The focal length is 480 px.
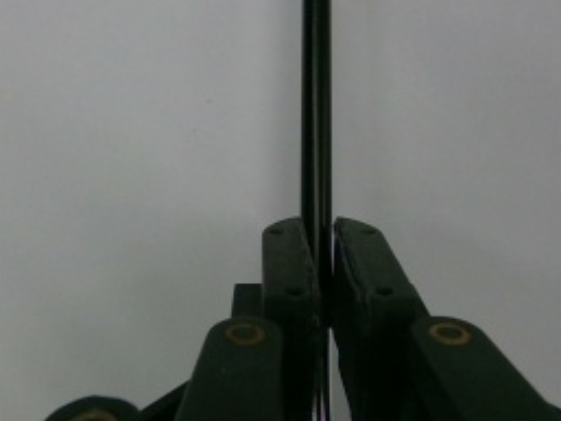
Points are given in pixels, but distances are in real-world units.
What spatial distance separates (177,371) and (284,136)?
0.234 ft

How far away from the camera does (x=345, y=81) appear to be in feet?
0.46

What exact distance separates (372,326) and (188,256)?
0.233 feet

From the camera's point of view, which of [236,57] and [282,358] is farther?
[236,57]

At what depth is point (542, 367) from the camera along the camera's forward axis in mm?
123

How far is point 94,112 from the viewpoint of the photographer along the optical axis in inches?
5.51

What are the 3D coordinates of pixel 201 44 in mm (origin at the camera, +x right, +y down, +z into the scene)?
(-23, -49, 143)

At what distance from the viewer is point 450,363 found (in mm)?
62

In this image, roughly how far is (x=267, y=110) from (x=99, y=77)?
2.02 inches

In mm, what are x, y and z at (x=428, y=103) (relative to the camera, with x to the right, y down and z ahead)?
(43, -31, 138)

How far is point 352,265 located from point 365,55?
3.18 inches

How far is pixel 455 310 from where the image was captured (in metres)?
0.13

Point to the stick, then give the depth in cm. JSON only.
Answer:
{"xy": [315, 99], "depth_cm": 9.5}

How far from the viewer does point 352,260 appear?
0.276 feet

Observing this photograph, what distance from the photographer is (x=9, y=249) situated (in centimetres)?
13.2

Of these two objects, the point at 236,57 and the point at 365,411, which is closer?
the point at 365,411

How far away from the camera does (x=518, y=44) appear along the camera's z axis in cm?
14.0
